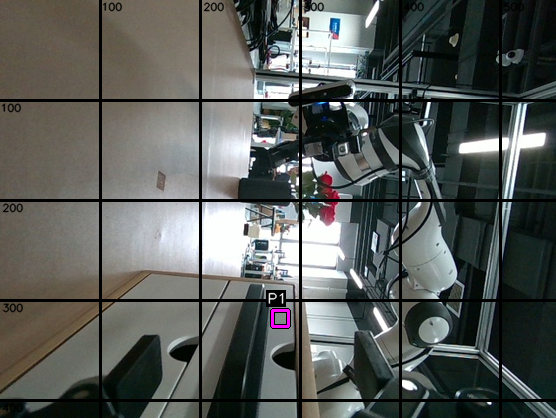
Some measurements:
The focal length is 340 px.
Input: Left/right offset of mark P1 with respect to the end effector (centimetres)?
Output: 0.9 centimetres right
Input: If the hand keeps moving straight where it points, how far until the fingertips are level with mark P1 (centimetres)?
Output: about 16.5 centimetres
